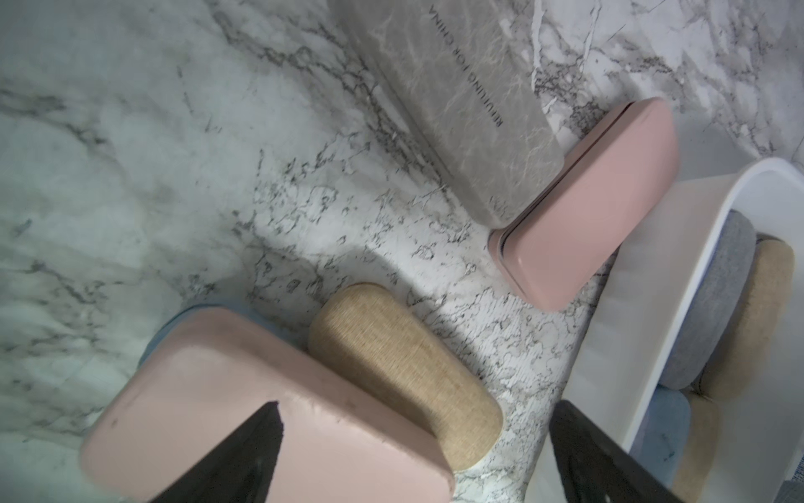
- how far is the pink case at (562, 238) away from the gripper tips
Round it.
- My estimate: 15 cm.
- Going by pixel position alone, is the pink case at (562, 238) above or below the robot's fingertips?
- The pink case at (562, 238) appears above the robot's fingertips in the shot.
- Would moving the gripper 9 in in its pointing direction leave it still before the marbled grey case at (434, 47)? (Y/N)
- N.
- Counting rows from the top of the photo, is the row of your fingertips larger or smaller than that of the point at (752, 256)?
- The row number is larger for the fingertips.
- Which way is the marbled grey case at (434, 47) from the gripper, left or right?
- Easy: right.
